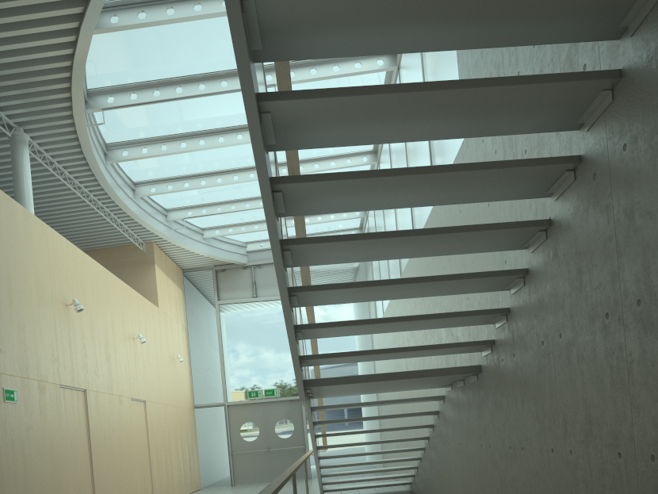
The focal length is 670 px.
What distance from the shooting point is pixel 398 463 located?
12.8m

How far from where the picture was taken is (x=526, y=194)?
385 centimetres

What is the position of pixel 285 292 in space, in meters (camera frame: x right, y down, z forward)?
(-0.26, 0.28, 4.15)

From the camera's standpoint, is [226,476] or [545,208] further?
[226,476]

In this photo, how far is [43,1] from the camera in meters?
7.13

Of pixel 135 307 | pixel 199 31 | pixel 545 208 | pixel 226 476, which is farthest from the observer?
pixel 226 476

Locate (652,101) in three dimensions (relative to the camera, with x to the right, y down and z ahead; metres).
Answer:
(1.24, -0.54, 2.77)

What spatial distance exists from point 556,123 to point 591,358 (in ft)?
3.70

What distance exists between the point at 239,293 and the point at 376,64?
917 cm

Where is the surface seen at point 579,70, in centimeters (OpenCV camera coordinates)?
(120, -81, 350)

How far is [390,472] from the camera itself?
1461cm

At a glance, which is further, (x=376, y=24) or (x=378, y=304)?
(x=378, y=304)

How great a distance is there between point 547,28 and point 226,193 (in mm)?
11789

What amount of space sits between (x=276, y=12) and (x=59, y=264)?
24.7ft

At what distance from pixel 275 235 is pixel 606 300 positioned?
1.68 m

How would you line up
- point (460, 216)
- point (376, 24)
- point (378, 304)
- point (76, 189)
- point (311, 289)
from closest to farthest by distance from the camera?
point (376, 24)
point (311, 289)
point (460, 216)
point (76, 189)
point (378, 304)

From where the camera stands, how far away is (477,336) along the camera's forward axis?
572 centimetres

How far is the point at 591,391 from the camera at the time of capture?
10.8 feet

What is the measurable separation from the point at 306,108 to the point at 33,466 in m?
6.19

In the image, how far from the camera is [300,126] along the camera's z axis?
3.24 metres

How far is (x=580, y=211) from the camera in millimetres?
3463

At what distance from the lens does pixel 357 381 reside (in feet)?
18.3

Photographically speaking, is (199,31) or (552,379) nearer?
(552,379)
